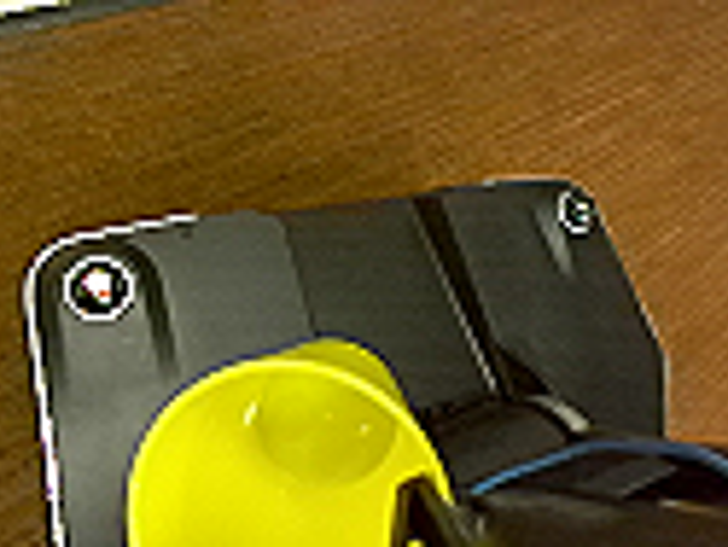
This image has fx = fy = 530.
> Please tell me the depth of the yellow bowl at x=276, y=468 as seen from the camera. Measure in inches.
7.5in, roughly.
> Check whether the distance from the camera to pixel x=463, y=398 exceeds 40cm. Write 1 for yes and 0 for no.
1
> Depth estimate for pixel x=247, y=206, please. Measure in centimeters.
Maybe 74.7cm.
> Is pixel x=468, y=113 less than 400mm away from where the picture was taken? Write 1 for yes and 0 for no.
0
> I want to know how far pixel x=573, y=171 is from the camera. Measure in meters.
Somewhere near 0.889m.
